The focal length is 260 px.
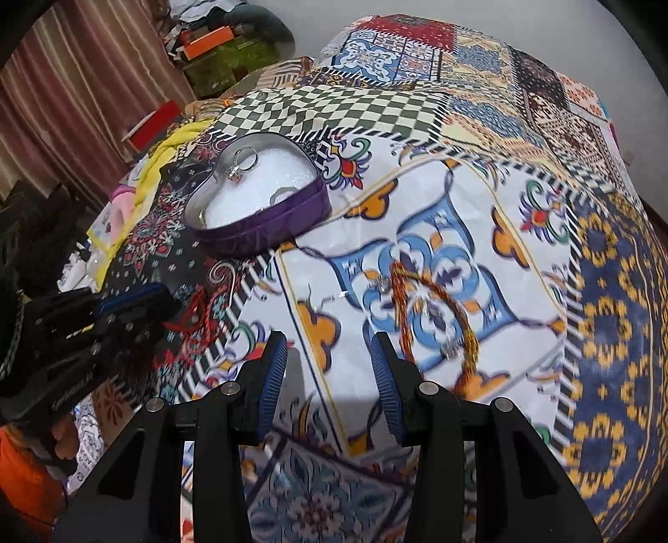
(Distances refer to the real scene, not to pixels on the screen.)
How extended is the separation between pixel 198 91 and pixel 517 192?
1.851m

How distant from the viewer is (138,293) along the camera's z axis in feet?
0.455

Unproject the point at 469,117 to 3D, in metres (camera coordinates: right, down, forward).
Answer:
(0.132, -0.146, 0.177)

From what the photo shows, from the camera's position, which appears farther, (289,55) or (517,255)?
(289,55)

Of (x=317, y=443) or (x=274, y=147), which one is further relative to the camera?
(x=274, y=147)

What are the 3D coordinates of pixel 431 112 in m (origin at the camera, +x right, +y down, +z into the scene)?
(0.090, -0.138, 0.173)

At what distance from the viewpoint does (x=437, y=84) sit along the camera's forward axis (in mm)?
337

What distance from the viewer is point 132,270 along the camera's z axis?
19.5cm

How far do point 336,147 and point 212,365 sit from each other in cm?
17.4

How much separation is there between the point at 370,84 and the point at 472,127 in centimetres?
30.9

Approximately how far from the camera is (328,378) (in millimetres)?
126

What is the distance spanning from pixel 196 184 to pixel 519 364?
0.959ft

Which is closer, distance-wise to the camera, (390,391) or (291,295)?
(390,391)

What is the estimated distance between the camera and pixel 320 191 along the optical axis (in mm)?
153

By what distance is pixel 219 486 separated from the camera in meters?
0.039

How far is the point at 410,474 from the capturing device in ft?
0.304

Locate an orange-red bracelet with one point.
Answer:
[433,308]

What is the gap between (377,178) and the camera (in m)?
0.159
